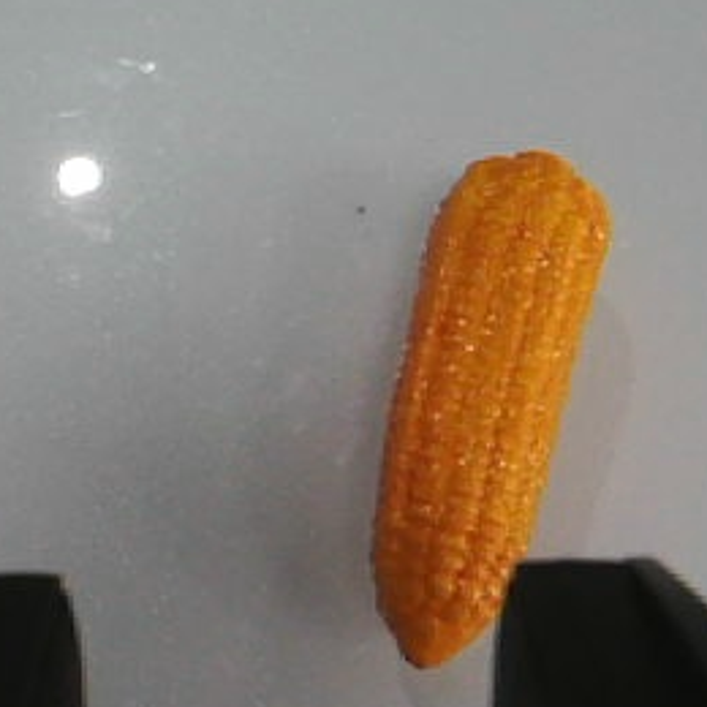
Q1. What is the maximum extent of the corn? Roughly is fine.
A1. Roughly 14 cm

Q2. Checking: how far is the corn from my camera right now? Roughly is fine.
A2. Roughly 33 cm

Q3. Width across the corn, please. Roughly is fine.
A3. Roughly 4 cm

